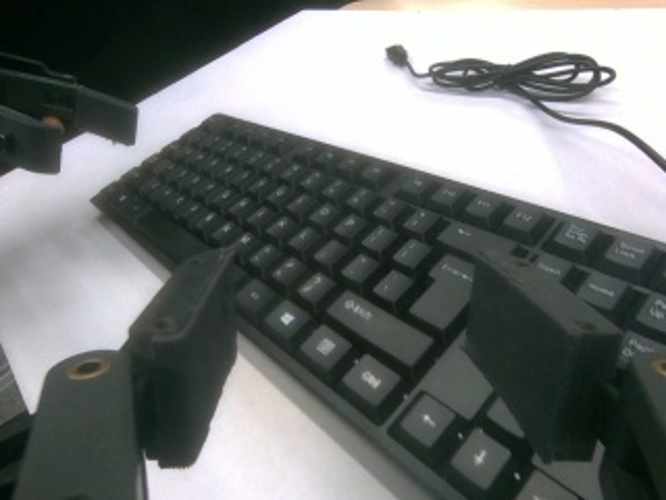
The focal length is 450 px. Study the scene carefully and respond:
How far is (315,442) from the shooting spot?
0.170 metres

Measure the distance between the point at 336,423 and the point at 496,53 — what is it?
0.332 meters

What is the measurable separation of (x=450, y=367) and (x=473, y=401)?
14 mm

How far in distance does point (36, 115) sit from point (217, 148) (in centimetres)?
11.3

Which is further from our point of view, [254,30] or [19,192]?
[254,30]

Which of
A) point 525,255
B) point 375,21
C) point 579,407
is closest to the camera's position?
point 579,407

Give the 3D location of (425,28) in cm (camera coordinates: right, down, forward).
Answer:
(9.3, -22.3, 45.8)

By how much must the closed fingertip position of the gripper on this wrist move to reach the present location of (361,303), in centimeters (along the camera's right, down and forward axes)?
(0.8, 1.5, 7.5)

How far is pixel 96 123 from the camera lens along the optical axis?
271mm

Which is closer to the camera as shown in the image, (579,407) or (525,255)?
(579,407)

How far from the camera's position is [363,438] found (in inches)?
6.54

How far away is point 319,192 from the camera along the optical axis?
0.841 feet

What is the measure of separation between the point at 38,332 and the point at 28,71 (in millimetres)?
163

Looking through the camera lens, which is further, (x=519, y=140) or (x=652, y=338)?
(x=519, y=140)

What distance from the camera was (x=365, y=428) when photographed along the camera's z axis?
15.4 cm

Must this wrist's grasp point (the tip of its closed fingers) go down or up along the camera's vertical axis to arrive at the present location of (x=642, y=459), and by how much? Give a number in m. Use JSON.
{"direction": "down", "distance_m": 0.021}

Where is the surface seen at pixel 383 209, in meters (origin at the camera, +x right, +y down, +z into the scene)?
(0.025, -0.020, 0.227)

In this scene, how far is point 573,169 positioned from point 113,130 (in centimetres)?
26.7

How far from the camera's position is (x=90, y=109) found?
0.874 feet

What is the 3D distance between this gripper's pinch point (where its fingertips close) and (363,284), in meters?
0.084

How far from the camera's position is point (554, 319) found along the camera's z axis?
2.83 inches

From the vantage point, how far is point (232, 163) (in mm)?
311

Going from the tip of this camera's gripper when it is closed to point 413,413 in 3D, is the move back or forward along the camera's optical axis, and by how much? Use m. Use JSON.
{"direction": "forward", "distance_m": 0.037}

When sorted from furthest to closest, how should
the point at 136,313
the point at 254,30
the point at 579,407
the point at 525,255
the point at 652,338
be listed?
the point at 254,30 → the point at 136,313 → the point at 525,255 → the point at 652,338 → the point at 579,407

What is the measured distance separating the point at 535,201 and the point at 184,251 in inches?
7.47

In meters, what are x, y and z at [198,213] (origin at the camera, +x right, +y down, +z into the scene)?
(-0.081, -0.022, 0.269)

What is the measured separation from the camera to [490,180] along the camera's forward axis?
0.259 metres
